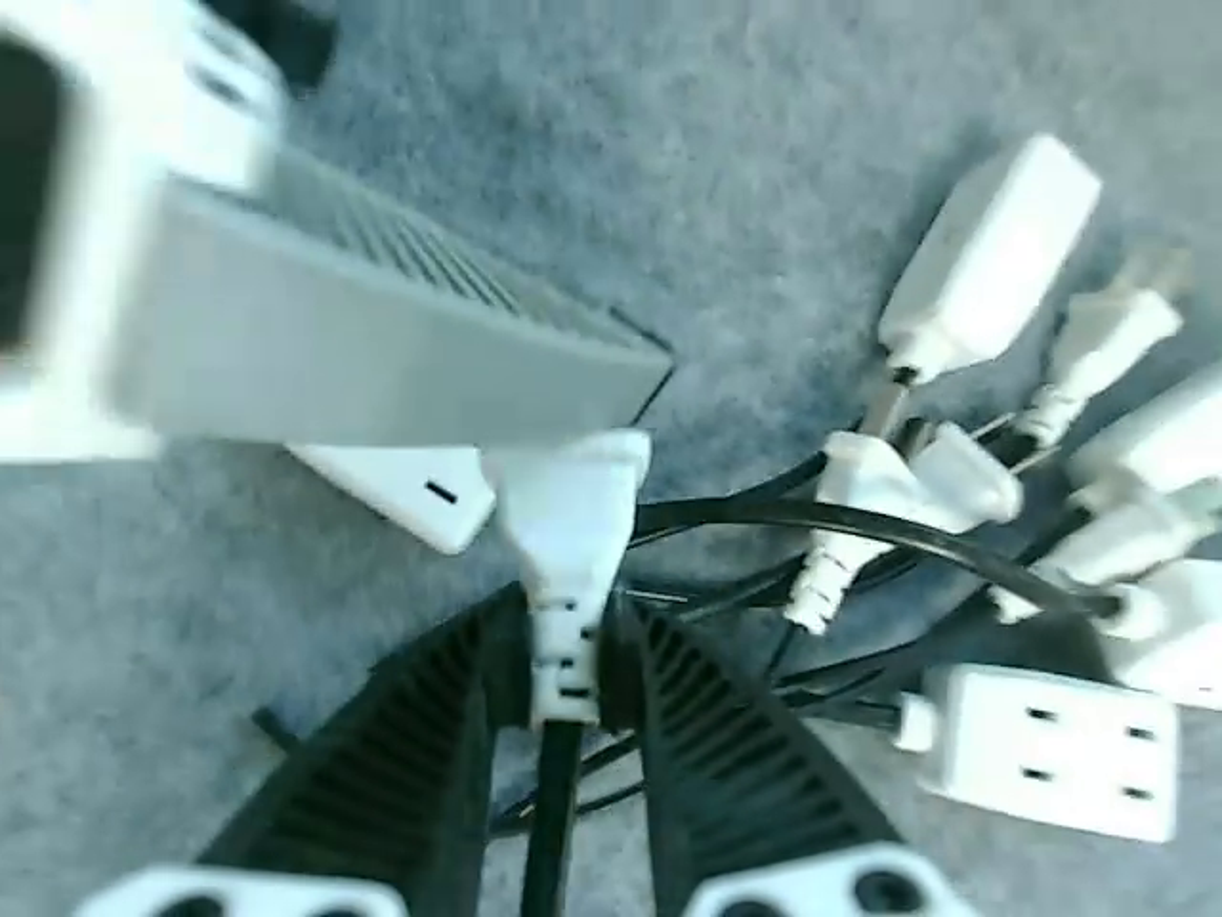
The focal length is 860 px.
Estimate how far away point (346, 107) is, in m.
0.20
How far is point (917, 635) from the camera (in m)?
0.20
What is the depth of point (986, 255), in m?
0.18
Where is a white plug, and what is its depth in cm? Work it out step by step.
Location: (1007, 228)
Edges: (916, 382), (1059, 142)
Apparent span = √((1059 − 916)² + (382 − 142)²) = 279 px
Physical span ≈ 6.0 cm
Depth = focal length × physical span / apparent span = 860 × 6.0 / 279 = 18.5 cm
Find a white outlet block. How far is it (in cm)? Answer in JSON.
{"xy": [430, 491], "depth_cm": 16.8}
